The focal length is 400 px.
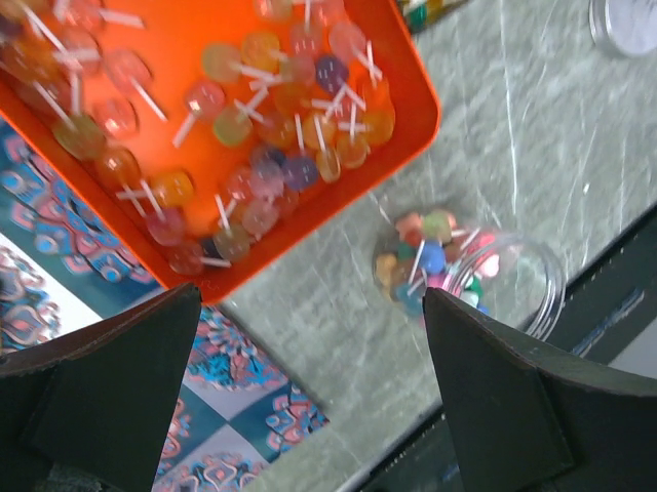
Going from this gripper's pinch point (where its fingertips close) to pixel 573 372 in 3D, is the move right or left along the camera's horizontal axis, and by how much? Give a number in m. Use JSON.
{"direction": "right", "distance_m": 0.051}

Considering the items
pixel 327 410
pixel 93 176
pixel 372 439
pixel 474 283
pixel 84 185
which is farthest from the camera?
pixel 372 439

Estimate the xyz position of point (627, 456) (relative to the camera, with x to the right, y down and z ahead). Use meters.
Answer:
(0.041, 0.028, 0.054)

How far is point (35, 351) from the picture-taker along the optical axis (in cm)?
8.4

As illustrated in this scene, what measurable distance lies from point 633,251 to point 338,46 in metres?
0.363

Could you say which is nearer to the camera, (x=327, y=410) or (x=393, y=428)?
(x=327, y=410)

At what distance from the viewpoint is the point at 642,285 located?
1.376 ft

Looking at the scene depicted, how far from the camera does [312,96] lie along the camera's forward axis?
0.823ft

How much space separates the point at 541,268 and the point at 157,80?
0.348 metres

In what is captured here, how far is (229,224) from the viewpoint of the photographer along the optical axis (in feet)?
0.824

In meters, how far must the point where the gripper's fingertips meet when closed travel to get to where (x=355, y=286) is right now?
0.162

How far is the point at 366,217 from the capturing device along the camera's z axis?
0.296 metres

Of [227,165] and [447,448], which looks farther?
[447,448]

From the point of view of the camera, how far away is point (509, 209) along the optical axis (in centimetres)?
33.9

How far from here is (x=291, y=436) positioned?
12.55 inches

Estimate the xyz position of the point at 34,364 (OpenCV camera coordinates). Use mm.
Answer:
(-55, 22, 74)

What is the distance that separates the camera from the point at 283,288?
0.949 feet

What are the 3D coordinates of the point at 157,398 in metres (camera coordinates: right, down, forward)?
(-0.048, 0.043, 0.114)

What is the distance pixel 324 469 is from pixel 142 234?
0.840 feet

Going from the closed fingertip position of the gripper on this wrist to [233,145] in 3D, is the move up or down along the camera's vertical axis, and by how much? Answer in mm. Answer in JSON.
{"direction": "up", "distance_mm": 81}

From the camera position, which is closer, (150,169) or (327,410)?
(150,169)

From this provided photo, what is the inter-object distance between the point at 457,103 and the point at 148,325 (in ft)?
0.885

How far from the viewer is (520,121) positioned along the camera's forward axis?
320 mm

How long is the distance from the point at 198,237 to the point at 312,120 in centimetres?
10.3

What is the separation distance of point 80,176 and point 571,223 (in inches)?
15.33

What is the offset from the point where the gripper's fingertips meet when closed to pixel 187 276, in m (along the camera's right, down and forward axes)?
(-0.079, -0.001, 0.095)

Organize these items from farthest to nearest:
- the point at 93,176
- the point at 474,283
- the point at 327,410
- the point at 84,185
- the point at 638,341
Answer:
the point at 638,341
the point at 327,410
the point at 474,283
the point at 93,176
the point at 84,185
